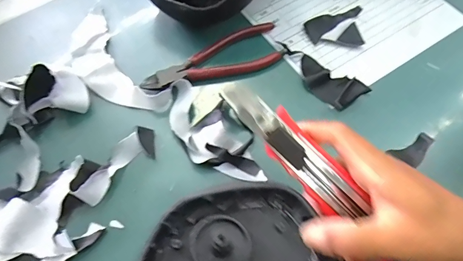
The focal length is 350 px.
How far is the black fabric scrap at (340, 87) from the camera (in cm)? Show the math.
Opposite edges: (301, 58), (370, 91)
Physical span parallel to the image plane ≈ 7.7 cm
Apparent span = √((370 − 301)² + (91 − 58)²) = 76 px
Distance = focal length × physical span ÷ apparent span = 350 × 7.7 ÷ 76 = 35.5 cm
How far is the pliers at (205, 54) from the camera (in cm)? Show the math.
Opposite edges: (143, 81), (273, 28)
Physical span parallel to the image plane ≈ 14.6 cm
Apparent span = √((273 − 143)² + (81 − 28)²) = 140 px
Distance = focal length × physical span ÷ apparent span = 350 × 14.6 ÷ 140 = 36.5 cm
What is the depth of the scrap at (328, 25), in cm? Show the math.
Opposite edges: (303, 26), (357, 26)
Physical span parallel to the image plane ≈ 6.0 cm
Apparent span = 357 − 303 = 54 px
Distance = focal length × physical span ÷ apparent span = 350 × 6.0 ÷ 54 = 38.9 cm
